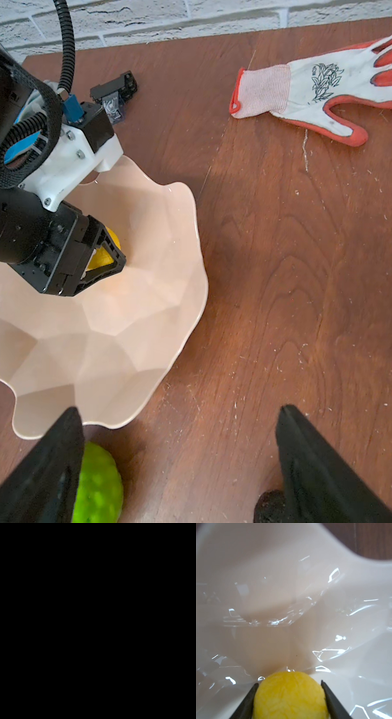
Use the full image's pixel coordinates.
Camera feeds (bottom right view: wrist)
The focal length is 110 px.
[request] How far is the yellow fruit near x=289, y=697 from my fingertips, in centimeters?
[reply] 2.9 centimeters
